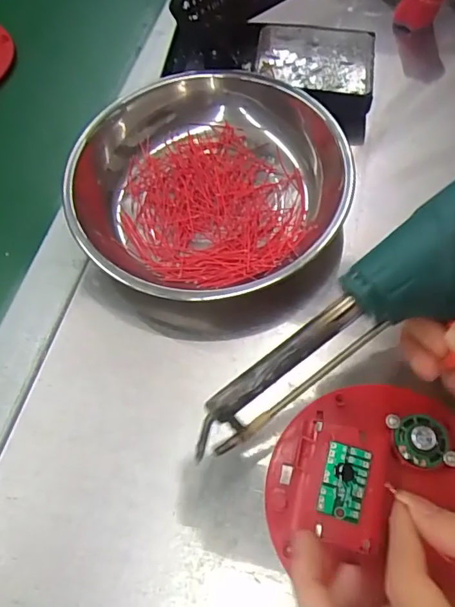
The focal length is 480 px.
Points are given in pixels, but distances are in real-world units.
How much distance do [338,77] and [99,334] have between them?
10.97 inches

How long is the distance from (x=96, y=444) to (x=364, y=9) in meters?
0.446

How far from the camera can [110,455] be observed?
0.927 feet

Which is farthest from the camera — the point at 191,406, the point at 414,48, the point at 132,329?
the point at 414,48

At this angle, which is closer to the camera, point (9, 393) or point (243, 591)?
point (243, 591)

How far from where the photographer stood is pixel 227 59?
38.6 centimetres

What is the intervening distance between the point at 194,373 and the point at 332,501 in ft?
0.354

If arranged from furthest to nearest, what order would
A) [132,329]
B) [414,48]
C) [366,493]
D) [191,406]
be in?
[414,48]
[132,329]
[191,406]
[366,493]

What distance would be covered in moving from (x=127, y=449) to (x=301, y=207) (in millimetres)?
203

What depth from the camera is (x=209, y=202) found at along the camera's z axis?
0.348 metres

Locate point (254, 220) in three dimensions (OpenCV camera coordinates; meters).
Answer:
(0.019, -0.059, 0.344)

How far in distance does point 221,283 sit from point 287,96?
0.487 ft

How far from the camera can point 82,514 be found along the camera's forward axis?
26.7 centimetres

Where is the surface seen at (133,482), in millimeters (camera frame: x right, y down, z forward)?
(-53, 102, 275)

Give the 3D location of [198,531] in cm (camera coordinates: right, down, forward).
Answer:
(-1.6, 12.4, 26.4)

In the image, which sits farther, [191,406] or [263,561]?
[191,406]

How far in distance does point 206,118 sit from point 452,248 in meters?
0.233

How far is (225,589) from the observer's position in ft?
0.820

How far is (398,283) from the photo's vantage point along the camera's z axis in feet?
0.698

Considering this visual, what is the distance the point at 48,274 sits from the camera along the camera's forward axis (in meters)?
0.341

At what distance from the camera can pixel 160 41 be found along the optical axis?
45.0 centimetres

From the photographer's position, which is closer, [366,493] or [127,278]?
[366,493]

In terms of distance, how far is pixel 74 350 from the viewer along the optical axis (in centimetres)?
31.3
